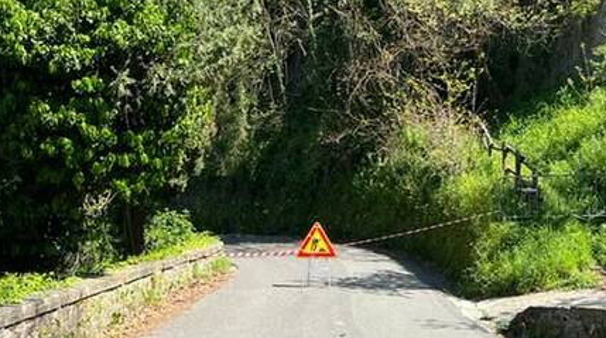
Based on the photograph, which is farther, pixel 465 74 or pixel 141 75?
pixel 465 74

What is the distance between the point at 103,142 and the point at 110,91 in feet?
2.56

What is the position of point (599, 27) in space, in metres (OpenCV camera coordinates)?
(10.56, -5.03, 29.44)

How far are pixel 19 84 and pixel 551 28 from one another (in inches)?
914

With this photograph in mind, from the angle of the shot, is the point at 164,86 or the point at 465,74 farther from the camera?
the point at 465,74

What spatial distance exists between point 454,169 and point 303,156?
38.3 ft

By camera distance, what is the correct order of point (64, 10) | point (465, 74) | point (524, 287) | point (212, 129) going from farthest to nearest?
point (465, 74) > point (212, 129) > point (524, 287) > point (64, 10)

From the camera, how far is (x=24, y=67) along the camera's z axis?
12.3 meters

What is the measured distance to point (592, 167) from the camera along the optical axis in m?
19.9

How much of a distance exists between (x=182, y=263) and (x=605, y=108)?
13.6 metres

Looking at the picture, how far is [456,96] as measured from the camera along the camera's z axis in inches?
1149

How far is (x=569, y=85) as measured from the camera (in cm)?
2913

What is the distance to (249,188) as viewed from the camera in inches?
1460

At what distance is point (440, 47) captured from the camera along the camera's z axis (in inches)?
1132

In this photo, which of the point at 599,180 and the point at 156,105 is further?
the point at 599,180

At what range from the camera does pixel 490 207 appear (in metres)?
20.3

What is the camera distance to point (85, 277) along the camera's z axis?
37.8 feet

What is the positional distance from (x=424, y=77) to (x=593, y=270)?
1431 centimetres

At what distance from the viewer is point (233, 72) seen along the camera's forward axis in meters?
26.8

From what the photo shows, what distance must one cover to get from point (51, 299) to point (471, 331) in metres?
6.83

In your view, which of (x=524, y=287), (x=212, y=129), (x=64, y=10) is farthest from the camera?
(x=212, y=129)

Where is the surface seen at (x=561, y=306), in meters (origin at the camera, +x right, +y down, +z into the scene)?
(3.86, 2.05, 12.28)

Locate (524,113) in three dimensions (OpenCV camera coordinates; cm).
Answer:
(795, -197, 2958)
